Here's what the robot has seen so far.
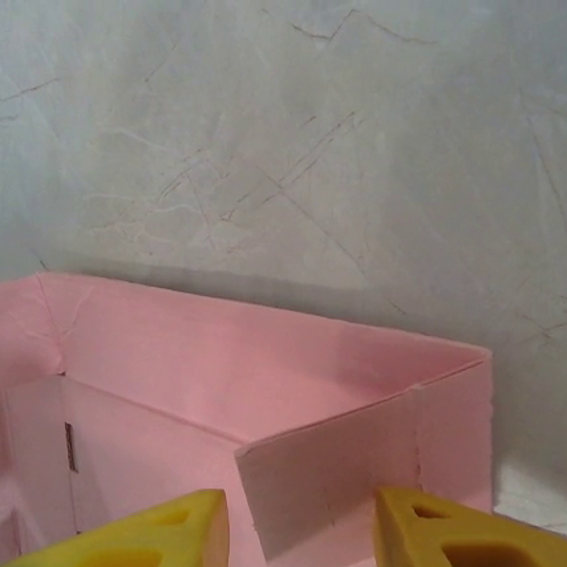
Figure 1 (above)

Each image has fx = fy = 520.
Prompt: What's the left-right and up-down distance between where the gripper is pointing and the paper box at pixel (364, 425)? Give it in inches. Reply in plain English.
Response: To center the paper box at pixel (364, 425) on the tool axis, the gripper moves 0.4in right and 0.7in up.

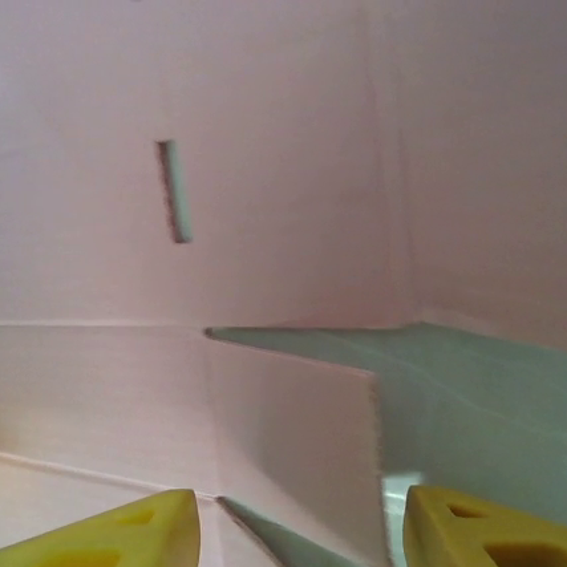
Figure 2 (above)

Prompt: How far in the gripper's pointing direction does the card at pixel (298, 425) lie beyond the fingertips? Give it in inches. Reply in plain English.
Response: Depth-wise, along the approach, the card at pixel (298, 425) lies in front of the fingers by 0.7in.

